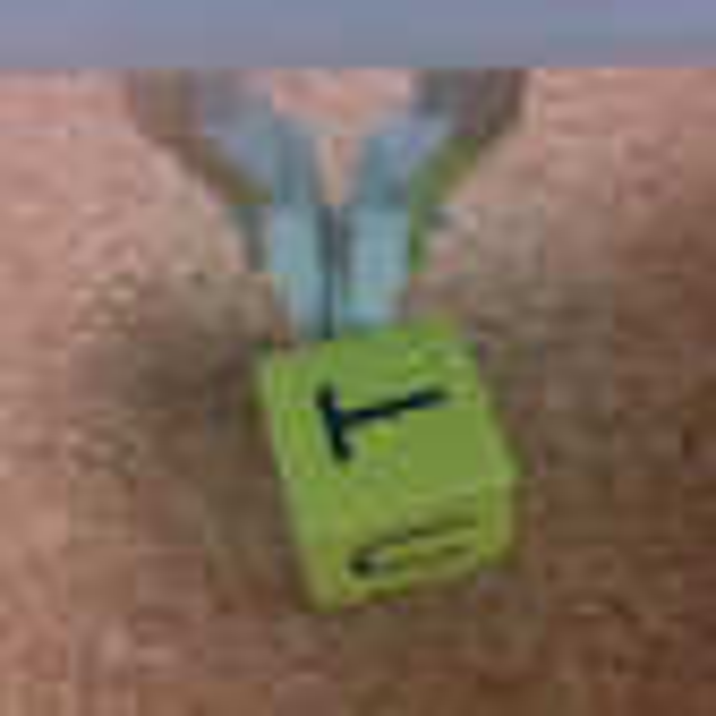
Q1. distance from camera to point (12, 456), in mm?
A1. 183

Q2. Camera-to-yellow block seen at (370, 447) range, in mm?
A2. 138

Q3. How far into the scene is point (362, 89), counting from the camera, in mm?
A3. 240

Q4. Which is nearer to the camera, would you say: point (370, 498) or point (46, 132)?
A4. point (370, 498)

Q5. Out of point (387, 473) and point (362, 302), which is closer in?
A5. point (387, 473)

